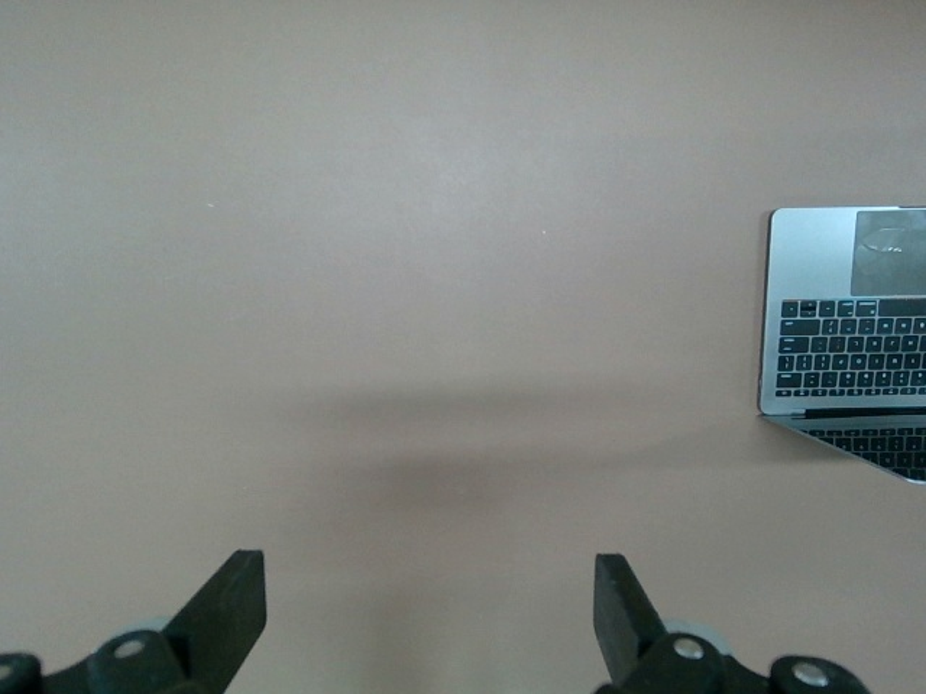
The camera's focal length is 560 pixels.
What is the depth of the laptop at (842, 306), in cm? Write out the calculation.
True size: about 23.9 cm
Opposite edges: (842, 208), (842, 448)
Size in the image = 448 - 208 = 240 px
Depth = focal length * true size / size in the image = 560 * 23.9 / 240 = 55.8 cm
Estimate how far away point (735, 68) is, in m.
0.535
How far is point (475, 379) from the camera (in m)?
0.576
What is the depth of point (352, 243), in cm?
55.4
